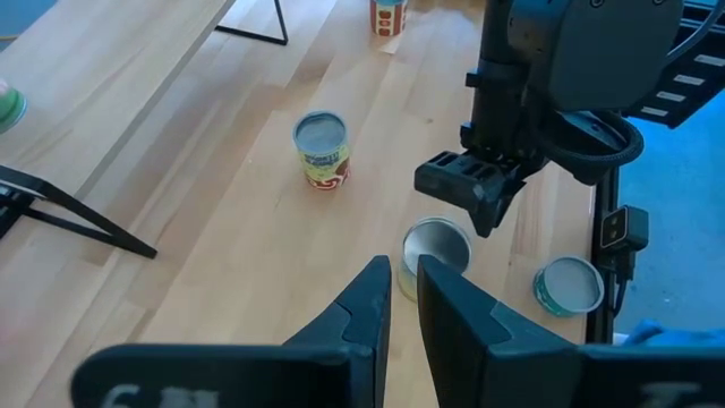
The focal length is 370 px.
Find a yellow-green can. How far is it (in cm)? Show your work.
Pixel: (321, 129)
Edges: (316, 111), (328, 190)
Apparent span = sqrt((328 - 316)**2 + (190 - 111)**2) = 80 px
Real span ~ 10.2 cm
Depth = focal length * real span / apparent span = 370 * 10.2 / 80 = 47.2 cm
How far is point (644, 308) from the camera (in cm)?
123.2
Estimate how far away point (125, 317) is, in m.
0.42
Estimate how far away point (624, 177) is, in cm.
146.2
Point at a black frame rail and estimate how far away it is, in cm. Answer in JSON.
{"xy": [28, 188], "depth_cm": 29.3}
